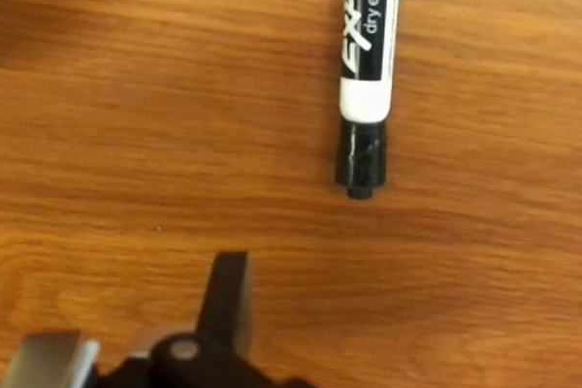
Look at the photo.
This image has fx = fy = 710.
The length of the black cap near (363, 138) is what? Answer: 0.028 m
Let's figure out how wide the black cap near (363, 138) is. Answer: 0.017 m
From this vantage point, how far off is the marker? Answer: 0.235 m
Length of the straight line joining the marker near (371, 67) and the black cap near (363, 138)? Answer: 0.025 m
